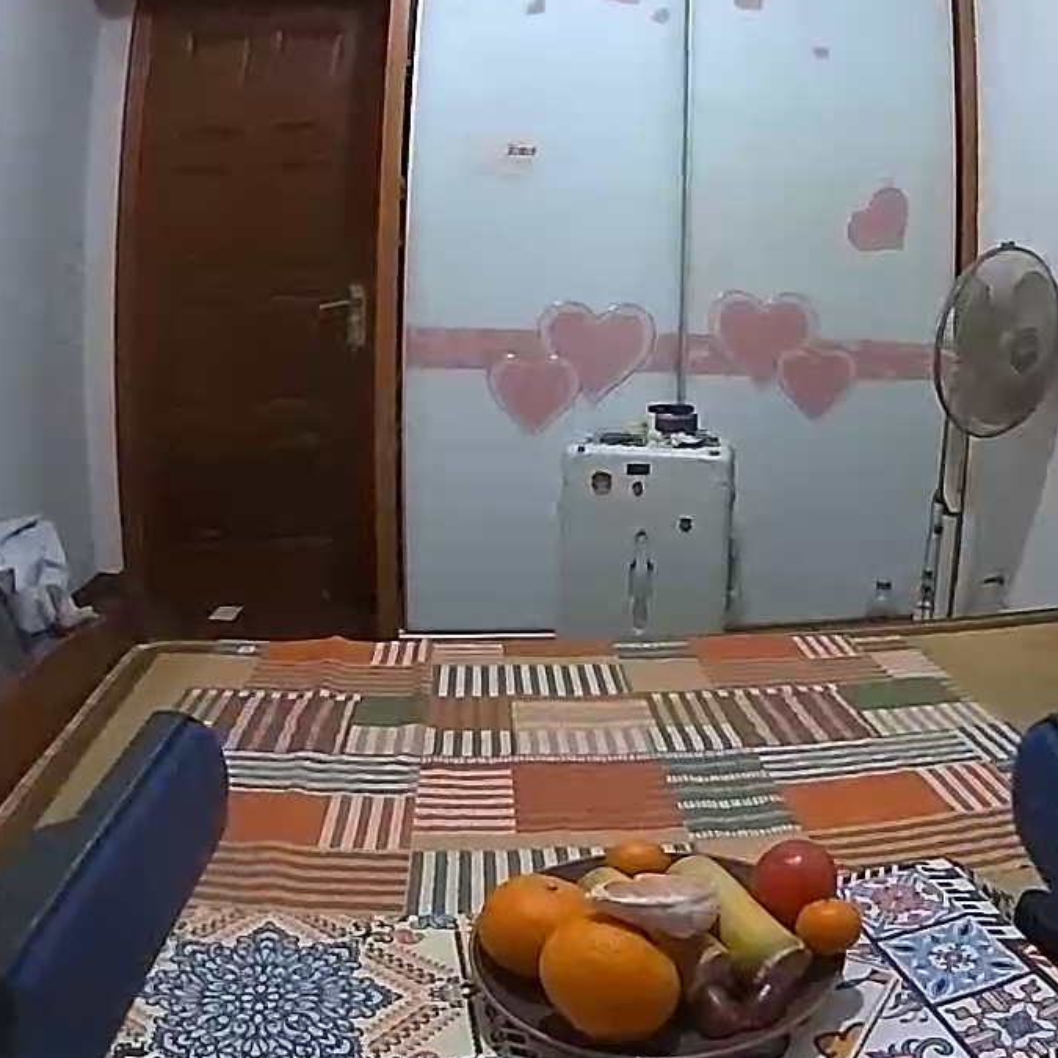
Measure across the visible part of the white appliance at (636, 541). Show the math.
Actual size ≈ 36.7 cm
Opposite edges: (559, 540), (730, 543)
Apparent size = √((730 - 559)² + (543 - 540)²) = 171 px
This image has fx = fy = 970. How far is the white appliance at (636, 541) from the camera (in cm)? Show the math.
Distance = focal length · actual size / apparent size = 970 · 36.7 / 171 = 208.2 cm
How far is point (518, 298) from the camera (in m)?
2.335
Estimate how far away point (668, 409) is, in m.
2.195
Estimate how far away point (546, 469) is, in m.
2.390
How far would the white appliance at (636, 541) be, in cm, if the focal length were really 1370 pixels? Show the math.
Distance = focal length · actual size / apparent size = 1370 · 36.7 / 171 = 294.0 cm
